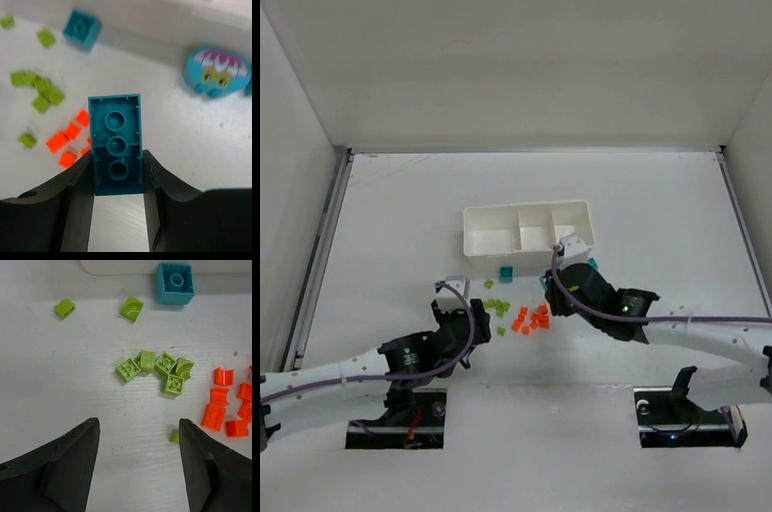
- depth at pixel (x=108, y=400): 22.1 cm
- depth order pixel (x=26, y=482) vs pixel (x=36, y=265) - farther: pixel (x=36, y=265)
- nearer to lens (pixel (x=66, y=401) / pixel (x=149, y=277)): pixel (x=66, y=401)
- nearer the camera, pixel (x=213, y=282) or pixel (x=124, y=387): pixel (x=124, y=387)
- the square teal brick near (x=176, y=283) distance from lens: 24.0 cm
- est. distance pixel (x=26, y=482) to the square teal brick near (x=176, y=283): 22.8 cm
